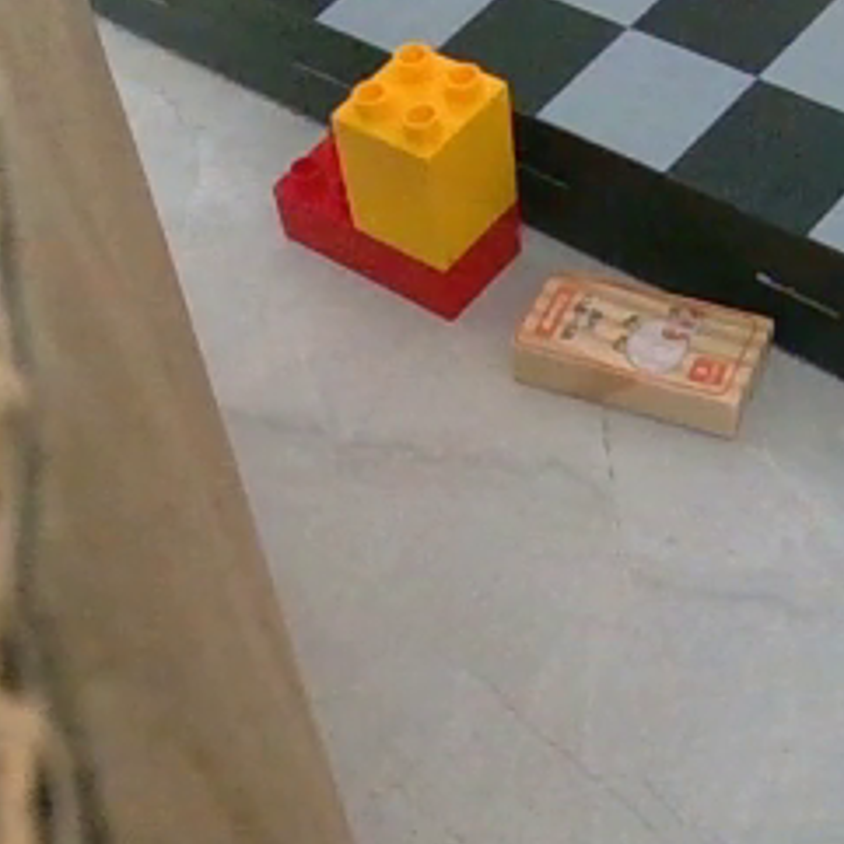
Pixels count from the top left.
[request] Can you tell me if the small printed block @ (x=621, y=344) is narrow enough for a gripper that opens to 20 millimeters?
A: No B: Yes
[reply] A: No
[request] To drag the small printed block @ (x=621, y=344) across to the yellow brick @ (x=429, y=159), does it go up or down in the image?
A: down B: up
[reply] B: up
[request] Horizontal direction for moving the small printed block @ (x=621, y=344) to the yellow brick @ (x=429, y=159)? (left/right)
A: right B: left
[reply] B: left
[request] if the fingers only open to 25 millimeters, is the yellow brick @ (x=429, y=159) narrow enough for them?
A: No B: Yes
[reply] A: No
